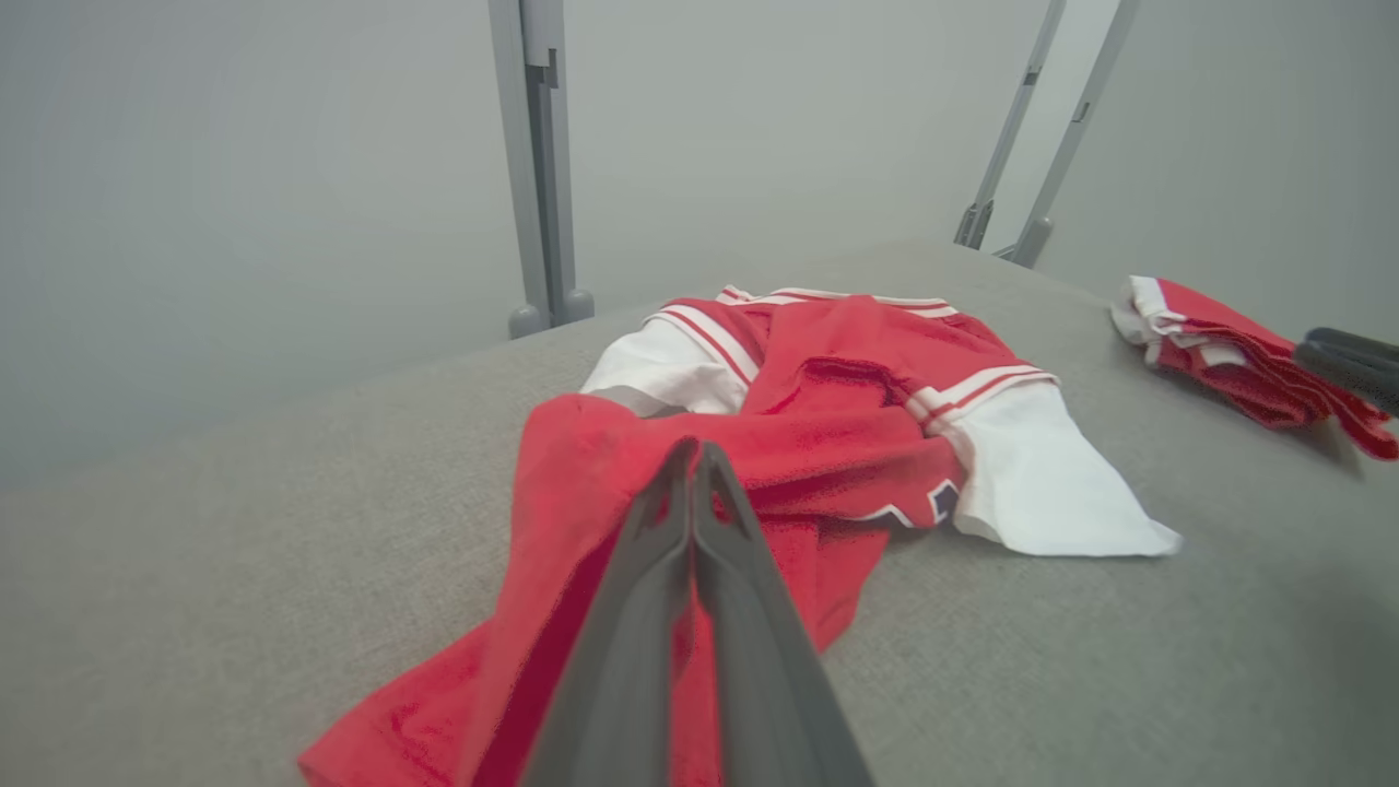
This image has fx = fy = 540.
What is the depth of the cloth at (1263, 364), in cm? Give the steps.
Physical size ≈ 5.4 cm
Edge pixels: (1240, 409), (1279, 335)
Size in the image = √((1279 − 1240)² + (409 − 335)²) = 84 px
Distance from the camera = focal length × physical size / size in the image = 540 × 5.4 / 84 = 34.7 cm
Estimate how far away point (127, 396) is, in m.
0.438
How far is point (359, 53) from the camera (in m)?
0.424
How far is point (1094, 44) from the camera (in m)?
0.926
